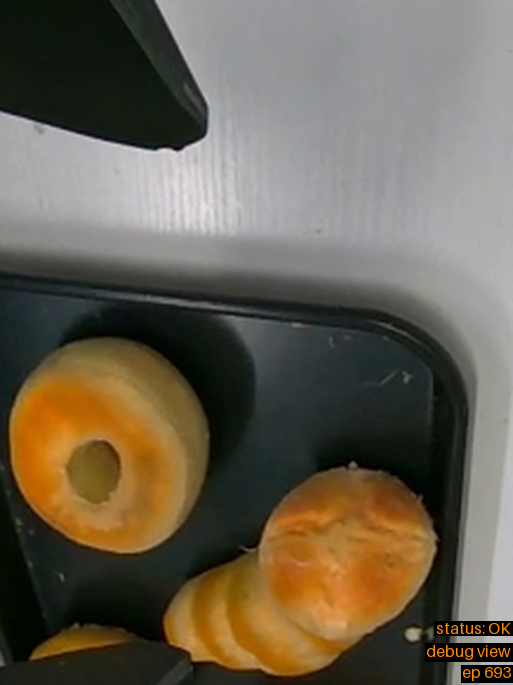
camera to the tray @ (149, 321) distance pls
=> around 14.4 inches
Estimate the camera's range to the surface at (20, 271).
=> around 14.8 inches
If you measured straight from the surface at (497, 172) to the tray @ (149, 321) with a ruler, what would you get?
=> around 5.7 inches
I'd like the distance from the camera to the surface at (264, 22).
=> around 11.4 inches
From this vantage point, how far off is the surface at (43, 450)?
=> around 14.6 inches
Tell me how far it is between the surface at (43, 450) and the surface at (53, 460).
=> around 0.2 inches
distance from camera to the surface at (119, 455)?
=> around 14.7 inches
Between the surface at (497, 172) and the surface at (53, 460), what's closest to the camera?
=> the surface at (497, 172)
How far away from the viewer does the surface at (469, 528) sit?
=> around 14.5 inches
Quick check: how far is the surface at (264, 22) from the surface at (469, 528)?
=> around 8.1 inches
